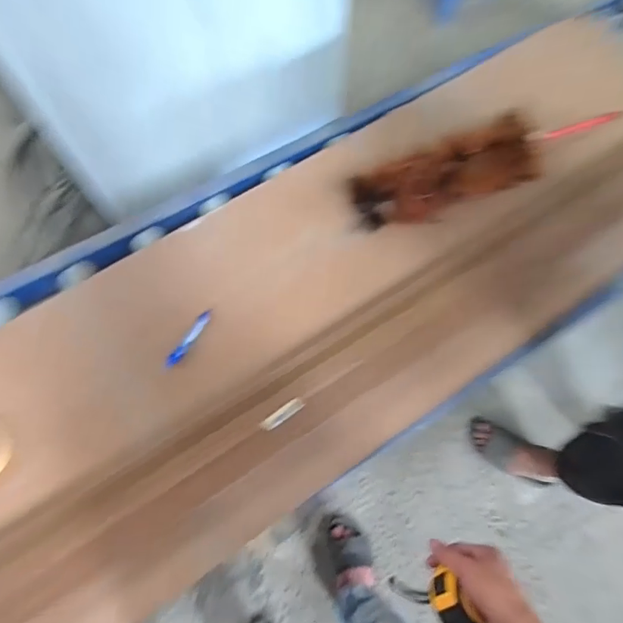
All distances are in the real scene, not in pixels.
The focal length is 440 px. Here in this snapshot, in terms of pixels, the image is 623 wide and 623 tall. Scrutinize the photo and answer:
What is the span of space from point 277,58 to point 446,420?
3.816ft

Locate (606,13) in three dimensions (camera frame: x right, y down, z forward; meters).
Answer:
(0.856, -0.866, 1.282)

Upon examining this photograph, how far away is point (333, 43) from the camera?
1.31 meters

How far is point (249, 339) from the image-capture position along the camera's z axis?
824 mm

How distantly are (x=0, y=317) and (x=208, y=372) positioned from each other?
465 millimetres

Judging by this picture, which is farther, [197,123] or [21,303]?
[197,123]

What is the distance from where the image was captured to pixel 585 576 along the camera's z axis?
1.18 m

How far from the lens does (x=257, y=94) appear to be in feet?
4.29

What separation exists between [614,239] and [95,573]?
1170 mm

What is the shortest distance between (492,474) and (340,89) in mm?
1304

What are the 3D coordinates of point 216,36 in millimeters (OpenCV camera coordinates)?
(-244, -707, 1132)

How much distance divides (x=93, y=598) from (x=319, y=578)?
68.8 centimetres

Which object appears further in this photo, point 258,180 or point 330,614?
point 330,614

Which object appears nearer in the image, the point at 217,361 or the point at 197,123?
the point at 217,361

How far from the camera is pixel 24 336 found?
888 millimetres

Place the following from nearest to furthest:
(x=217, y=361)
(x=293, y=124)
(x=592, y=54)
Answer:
(x=217, y=361), (x=592, y=54), (x=293, y=124)

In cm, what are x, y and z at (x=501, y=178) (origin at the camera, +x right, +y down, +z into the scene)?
(39.1, -27.3, 90.9)

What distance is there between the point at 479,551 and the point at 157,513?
0.50 meters

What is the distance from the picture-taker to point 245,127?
136.9 centimetres

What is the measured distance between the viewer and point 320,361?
79.3 cm

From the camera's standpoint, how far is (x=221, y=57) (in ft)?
3.87

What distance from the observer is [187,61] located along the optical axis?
1.14 metres

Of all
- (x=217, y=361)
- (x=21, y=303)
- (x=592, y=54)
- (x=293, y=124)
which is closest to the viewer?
(x=217, y=361)
